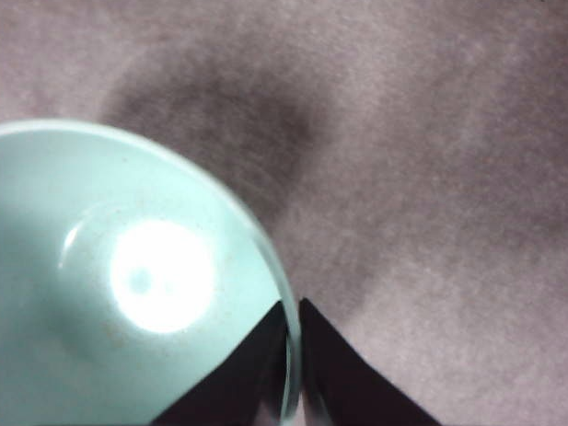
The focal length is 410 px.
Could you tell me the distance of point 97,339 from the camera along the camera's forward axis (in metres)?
0.17

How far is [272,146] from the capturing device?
0.484ft

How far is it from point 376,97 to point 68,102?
0.11m

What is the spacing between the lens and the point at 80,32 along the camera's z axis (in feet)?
0.49

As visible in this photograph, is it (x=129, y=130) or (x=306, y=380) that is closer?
(x=306, y=380)

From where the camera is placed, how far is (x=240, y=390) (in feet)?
0.25

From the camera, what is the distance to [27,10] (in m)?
0.15

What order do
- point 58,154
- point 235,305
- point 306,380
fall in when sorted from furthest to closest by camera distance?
1. point 235,305
2. point 58,154
3. point 306,380

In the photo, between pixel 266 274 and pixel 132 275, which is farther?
pixel 132 275

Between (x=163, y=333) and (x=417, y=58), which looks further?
(x=163, y=333)

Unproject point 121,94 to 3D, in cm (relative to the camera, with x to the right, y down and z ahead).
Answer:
(-5.9, -4.3, 15.3)

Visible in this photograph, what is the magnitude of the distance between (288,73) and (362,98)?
2.6cm

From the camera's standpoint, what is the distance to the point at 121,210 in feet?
0.52

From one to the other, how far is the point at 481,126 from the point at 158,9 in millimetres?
115

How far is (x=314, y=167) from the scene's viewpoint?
146 millimetres

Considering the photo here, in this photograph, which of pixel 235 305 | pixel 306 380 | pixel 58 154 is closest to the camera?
pixel 306 380

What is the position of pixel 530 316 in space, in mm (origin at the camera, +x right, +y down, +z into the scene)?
(86, 36, 143)

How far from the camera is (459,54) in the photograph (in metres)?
0.13

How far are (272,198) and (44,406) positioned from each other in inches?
4.33

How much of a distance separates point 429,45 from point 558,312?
10.0 centimetres

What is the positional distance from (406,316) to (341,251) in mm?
34

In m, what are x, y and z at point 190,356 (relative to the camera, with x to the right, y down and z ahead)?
(-0.036, 0.055, 0.160)

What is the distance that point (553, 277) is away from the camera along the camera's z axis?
0.457 ft
